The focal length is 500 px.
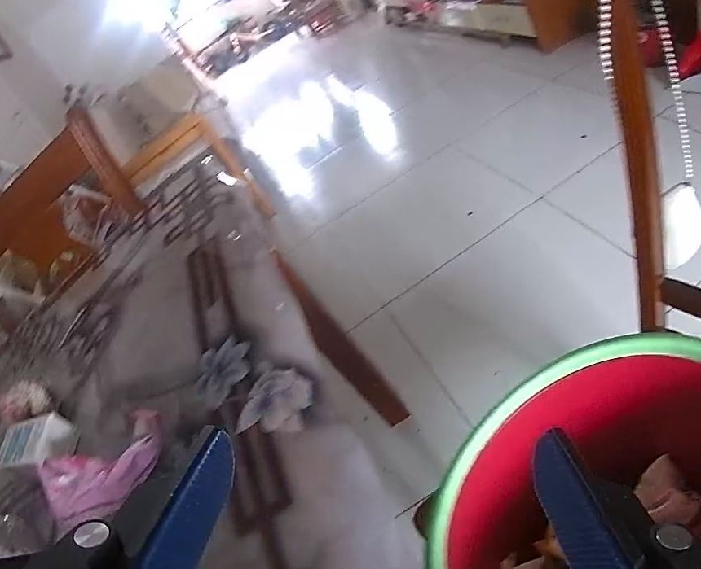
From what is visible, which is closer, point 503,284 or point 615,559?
point 615,559

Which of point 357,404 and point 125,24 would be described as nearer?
point 357,404

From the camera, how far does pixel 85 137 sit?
0.715 metres

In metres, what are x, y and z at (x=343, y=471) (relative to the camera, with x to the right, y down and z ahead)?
(-0.005, 0.104, 0.265)

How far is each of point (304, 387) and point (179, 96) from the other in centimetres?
339.3

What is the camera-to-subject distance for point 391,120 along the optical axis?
2.390 m

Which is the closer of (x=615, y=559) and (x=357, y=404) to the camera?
(x=615, y=559)

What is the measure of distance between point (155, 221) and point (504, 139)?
1.485m

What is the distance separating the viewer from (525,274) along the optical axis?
1.300 meters

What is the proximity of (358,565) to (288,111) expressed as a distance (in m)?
3.314

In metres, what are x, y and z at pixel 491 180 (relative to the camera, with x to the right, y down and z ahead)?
(0.482, -0.364, 1.662)

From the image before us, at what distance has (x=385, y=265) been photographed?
1625 mm

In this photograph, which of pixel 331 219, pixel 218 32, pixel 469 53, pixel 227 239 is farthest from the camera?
pixel 218 32

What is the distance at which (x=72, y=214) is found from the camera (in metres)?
0.778

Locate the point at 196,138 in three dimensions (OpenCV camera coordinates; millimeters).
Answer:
(-678, -639, 2058)

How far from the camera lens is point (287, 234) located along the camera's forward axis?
2081 mm

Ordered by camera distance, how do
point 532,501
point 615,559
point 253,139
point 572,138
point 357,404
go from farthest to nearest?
point 253,139 → point 572,138 → point 357,404 → point 532,501 → point 615,559

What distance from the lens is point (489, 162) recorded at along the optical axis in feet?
5.718

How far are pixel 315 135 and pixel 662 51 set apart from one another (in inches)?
72.41

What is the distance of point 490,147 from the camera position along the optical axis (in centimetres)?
180.8

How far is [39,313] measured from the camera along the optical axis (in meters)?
0.748

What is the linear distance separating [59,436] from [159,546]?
405 mm

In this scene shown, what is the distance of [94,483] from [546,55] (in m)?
2.512
